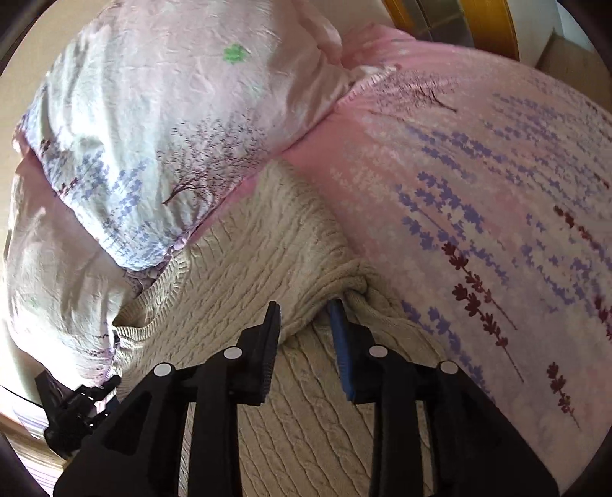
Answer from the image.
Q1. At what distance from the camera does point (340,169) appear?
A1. I'd estimate 20.4 cm.

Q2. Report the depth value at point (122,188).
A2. Depth: 20.7 cm.

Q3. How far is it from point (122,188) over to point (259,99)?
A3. Estimated: 18.5 cm.

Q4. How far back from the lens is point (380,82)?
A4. 24.1 cm.

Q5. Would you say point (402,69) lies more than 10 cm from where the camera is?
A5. Yes

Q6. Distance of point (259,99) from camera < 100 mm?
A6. No

